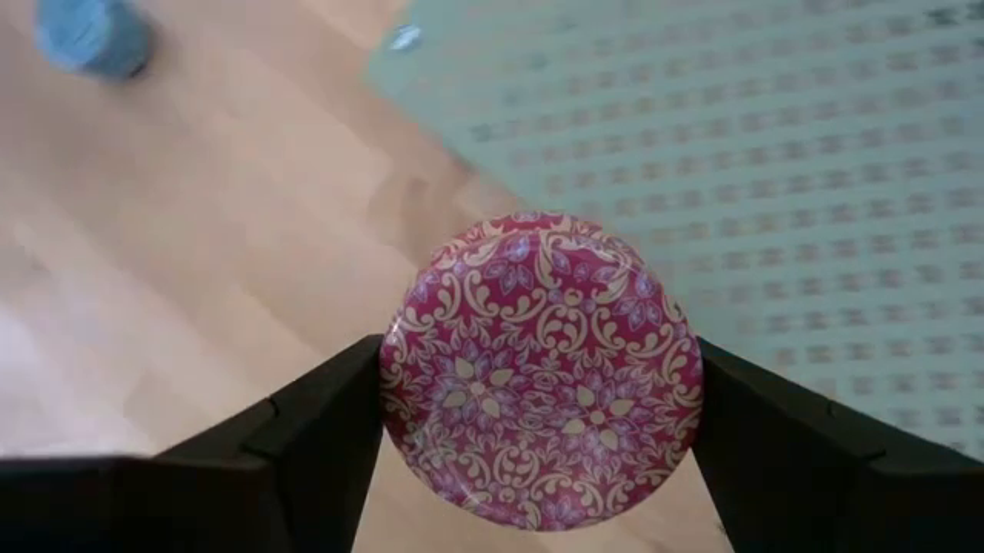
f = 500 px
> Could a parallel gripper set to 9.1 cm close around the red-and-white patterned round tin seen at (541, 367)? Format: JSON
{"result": true}
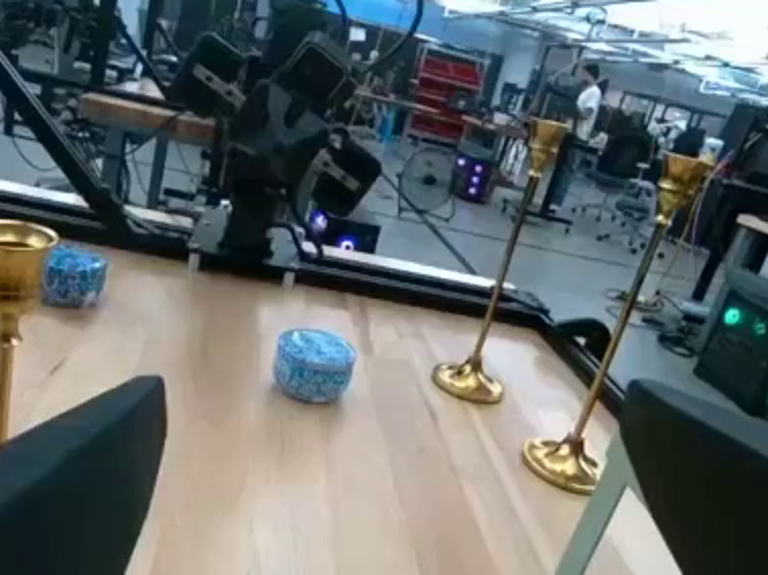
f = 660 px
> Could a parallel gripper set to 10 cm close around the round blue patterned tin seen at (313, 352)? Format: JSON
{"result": true}
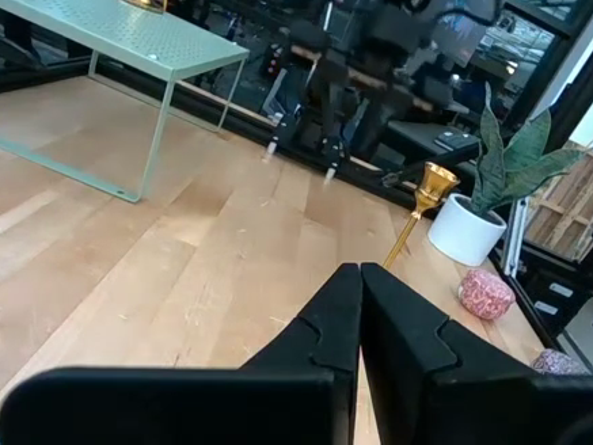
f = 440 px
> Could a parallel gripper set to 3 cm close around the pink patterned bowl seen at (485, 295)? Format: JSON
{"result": false}
